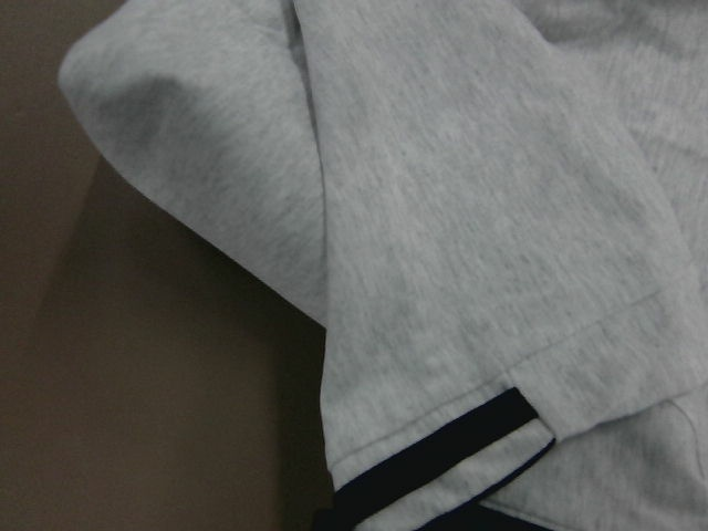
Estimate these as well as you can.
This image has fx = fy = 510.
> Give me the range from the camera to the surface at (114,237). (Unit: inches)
around 8.4 in
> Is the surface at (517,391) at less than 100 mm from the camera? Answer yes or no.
no
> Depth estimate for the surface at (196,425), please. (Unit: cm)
around 19.7 cm
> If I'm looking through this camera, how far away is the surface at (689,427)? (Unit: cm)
around 17.0 cm
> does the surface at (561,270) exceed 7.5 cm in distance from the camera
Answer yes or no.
yes
